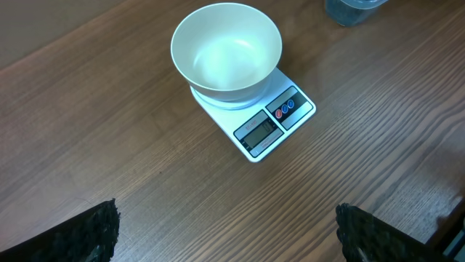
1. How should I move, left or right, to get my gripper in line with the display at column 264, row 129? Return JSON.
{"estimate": "right"}
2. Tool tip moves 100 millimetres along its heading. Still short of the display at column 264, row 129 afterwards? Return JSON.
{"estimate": true}
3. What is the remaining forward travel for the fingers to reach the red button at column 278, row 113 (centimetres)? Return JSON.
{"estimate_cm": 30.4}
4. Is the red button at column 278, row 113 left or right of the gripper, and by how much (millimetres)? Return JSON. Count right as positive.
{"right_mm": 77}
